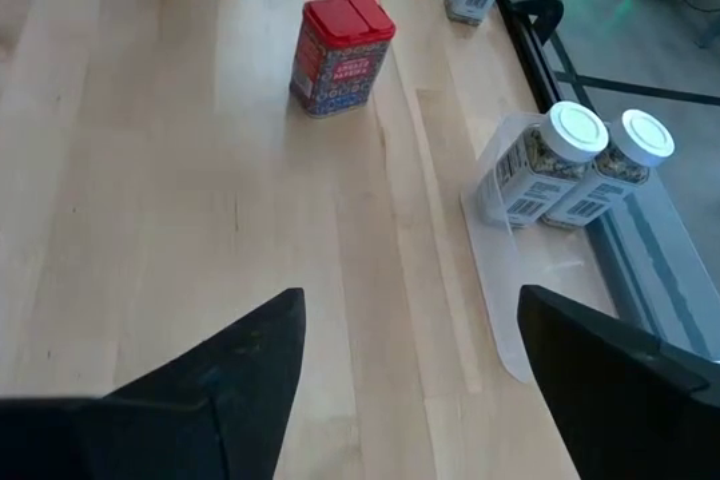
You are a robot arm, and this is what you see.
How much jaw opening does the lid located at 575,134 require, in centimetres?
4.2cm

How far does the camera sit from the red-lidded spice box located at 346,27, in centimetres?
31.5cm

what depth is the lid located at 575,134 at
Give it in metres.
0.285m

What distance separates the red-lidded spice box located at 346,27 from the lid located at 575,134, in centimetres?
17.6cm

